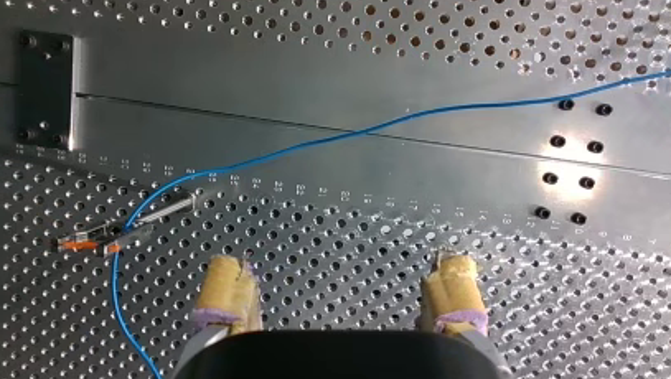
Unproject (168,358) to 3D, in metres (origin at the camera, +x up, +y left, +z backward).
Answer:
(-0.161, 0.159, -0.471)

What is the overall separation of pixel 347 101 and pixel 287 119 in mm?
53

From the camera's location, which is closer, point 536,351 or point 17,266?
point 536,351

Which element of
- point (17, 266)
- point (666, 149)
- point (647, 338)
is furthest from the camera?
point (17, 266)

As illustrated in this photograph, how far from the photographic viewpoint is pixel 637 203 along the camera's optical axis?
1.356 feet

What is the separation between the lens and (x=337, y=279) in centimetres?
44.6

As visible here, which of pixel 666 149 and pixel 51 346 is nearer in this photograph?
pixel 666 149

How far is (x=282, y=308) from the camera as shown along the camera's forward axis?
45.4 cm

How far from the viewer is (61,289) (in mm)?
470

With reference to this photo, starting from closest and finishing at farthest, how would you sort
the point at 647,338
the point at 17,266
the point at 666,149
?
the point at 666,149, the point at 647,338, the point at 17,266

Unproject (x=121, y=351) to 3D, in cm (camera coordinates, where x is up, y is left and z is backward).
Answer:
(-15.6, 20.6, -47.4)

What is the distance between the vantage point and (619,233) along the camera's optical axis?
418 mm

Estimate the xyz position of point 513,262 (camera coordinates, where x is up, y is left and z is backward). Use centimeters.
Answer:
(-6.4, -15.5, -43.0)

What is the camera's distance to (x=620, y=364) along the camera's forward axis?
435mm

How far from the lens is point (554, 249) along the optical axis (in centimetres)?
42.5

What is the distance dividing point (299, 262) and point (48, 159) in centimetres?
24.6

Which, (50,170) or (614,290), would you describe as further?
(50,170)

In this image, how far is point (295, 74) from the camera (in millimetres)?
422

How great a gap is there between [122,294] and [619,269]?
445 millimetres

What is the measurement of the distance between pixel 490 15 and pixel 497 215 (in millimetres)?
163

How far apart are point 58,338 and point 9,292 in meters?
0.064

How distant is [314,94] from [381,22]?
0.080 metres

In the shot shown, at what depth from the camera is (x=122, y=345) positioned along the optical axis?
0.474 metres
